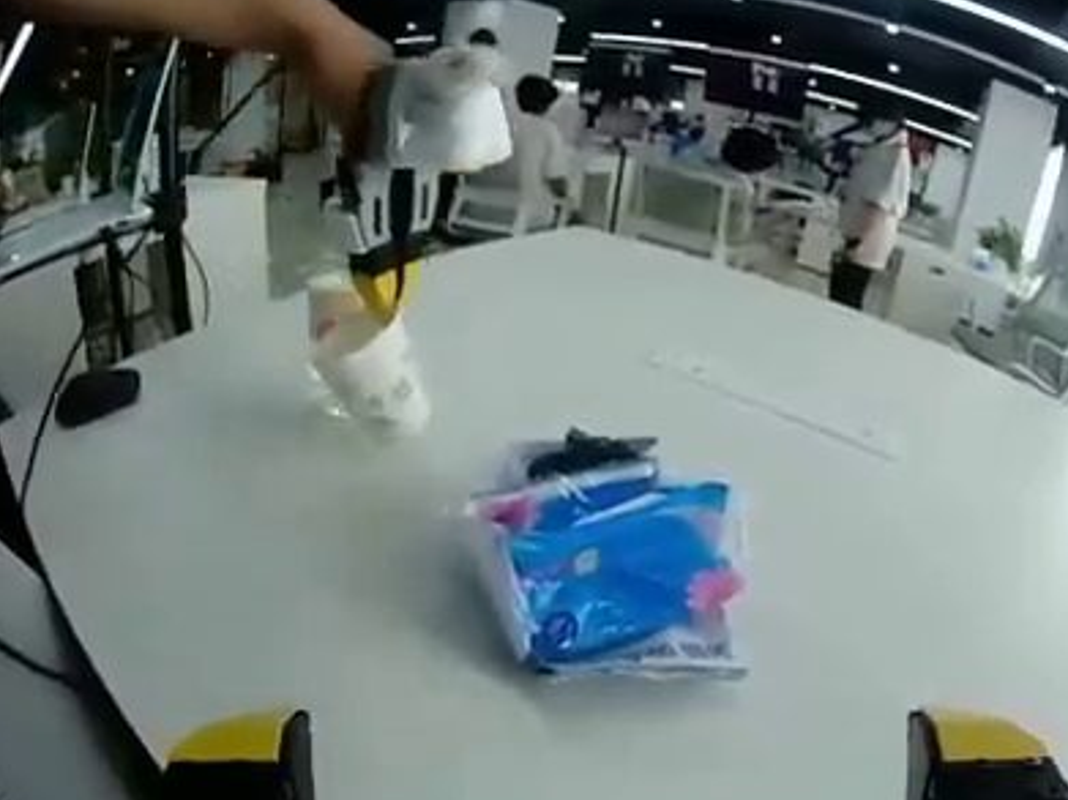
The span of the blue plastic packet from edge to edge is 14.1 cm.
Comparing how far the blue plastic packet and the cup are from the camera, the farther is the cup.
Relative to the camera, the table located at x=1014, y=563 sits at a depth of 41.3 cm.
